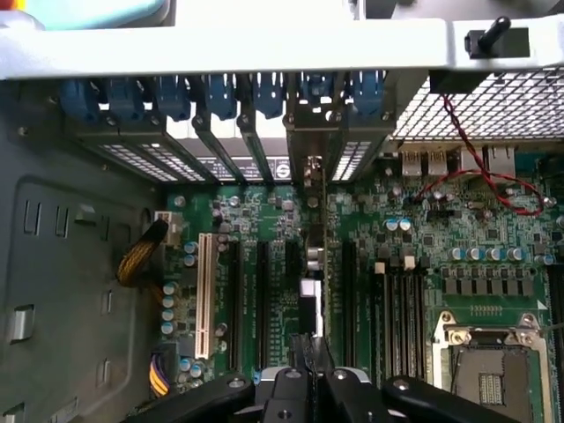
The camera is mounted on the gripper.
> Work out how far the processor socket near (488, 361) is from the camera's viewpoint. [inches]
That's 9.3 inches.
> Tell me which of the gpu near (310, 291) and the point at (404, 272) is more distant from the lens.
The point at (404, 272) is deeper.
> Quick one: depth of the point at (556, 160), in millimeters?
Approximately 244 millimeters.
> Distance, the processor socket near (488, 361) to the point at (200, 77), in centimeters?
approx 25.3 centimeters
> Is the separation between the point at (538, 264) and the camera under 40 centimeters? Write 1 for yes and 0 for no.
1
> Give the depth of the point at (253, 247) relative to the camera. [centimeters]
It's 25.5 centimeters away.
